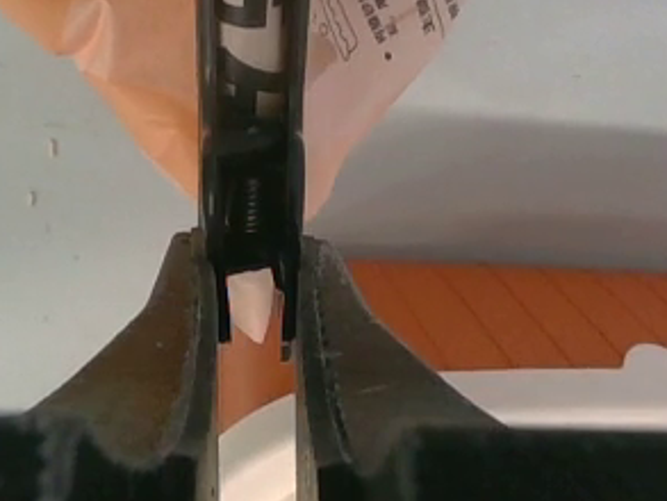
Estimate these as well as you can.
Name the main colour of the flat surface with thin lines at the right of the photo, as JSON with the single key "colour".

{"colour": "orange"}

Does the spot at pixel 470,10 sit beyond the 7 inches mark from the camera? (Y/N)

Y

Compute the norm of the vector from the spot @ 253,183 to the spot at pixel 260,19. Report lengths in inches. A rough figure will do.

1

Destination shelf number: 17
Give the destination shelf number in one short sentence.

The destination shelf number is 17.

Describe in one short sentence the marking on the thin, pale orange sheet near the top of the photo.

It has small dark printed text and line drawings on it.

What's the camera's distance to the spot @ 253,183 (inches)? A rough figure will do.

5

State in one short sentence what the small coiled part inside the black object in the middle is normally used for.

It is a spring, normally used to push or pull parts back into place.

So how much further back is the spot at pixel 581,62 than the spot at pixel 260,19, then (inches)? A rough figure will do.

9

